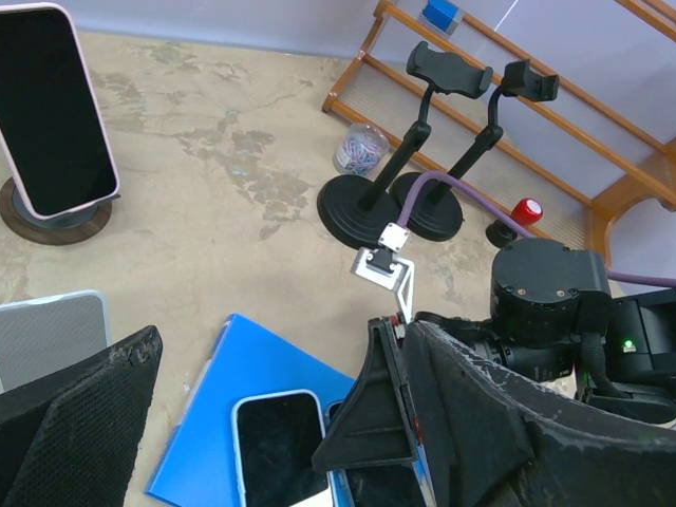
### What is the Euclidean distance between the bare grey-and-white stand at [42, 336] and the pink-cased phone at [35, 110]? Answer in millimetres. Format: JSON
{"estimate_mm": 172}

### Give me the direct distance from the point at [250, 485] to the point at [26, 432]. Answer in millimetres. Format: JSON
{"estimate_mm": 301}

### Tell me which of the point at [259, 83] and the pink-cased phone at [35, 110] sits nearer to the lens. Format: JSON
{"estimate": "pink-cased phone at [35, 110]"}

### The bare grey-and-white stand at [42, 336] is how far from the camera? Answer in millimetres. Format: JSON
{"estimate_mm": 257}

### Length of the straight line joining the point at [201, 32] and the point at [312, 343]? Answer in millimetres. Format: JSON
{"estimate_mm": 488}

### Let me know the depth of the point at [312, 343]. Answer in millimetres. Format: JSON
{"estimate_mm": 453}

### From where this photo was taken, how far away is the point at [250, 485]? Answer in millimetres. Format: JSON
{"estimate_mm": 339}

